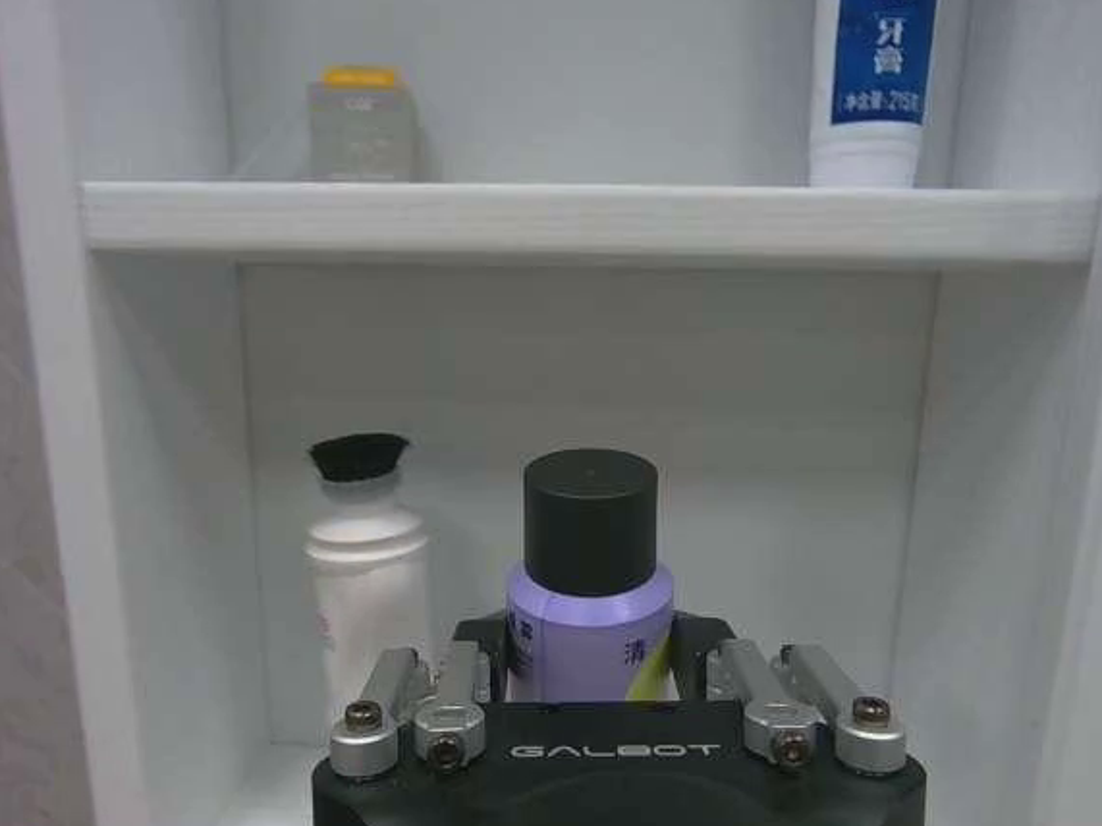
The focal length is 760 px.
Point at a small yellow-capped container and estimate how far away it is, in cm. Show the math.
Position in the image: (358, 124)
Opposite edges: (309, 124), (419, 124)
Span in pixels = 419 − 309 = 110 px
True span ≈ 3.6 cm
Depth = focal length × true span / span in pixels = 760 × 3.6 / 110 = 24.9 cm
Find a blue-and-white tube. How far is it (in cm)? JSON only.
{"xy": [875, 76], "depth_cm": 22.5}
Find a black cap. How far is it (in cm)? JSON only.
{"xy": [359, 458], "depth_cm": 23.7}
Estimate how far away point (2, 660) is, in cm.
33.5
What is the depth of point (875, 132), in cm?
22.8
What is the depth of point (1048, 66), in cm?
20.6
